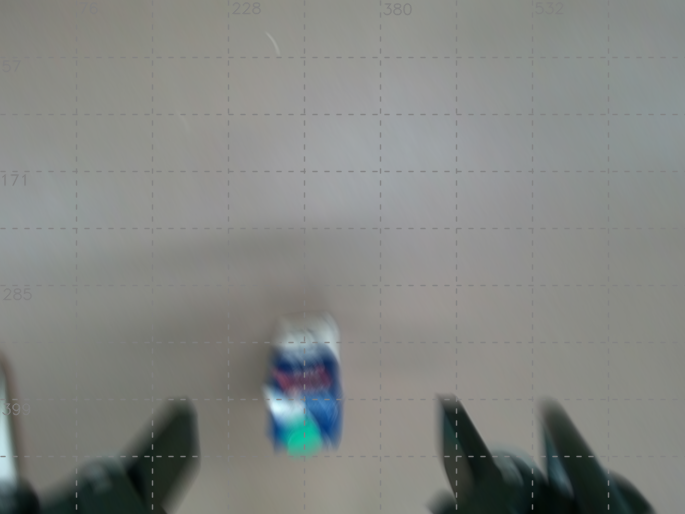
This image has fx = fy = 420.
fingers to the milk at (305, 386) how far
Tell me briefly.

The fingertips are 0.197 m from the milk at (305, 386).

